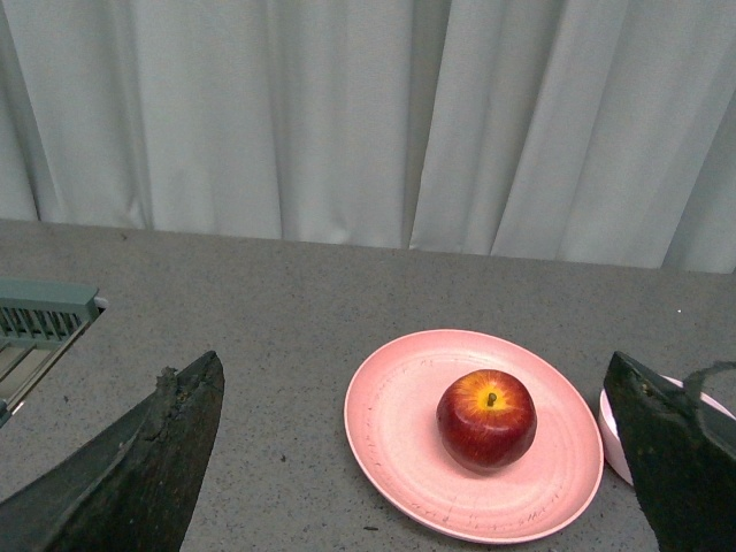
- How far to go forward till I'm level with the apple at x=487, y=414? Write numbers in words.
- eighteen centimetres
- left or right of the jaws: the apple at x=487, y=414
- right
